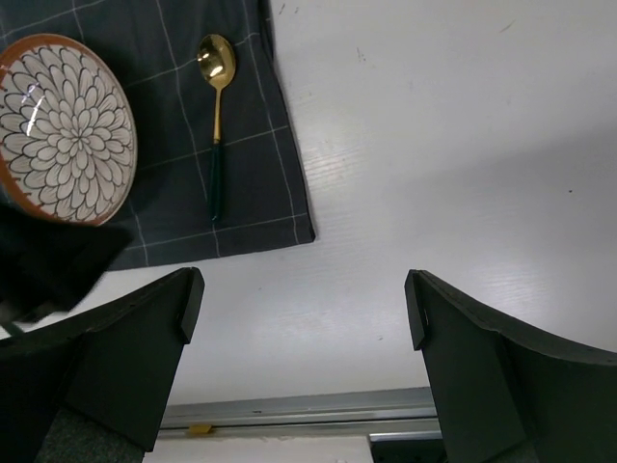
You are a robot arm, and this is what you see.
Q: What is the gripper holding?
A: Nothing; it's empty.
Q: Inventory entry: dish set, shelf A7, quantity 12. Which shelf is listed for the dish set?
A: Shelf A7
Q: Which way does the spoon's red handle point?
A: The handle is dark green, pointing down.
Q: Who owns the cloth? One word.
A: Unknown
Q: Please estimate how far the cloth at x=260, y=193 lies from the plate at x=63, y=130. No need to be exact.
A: 10 inches
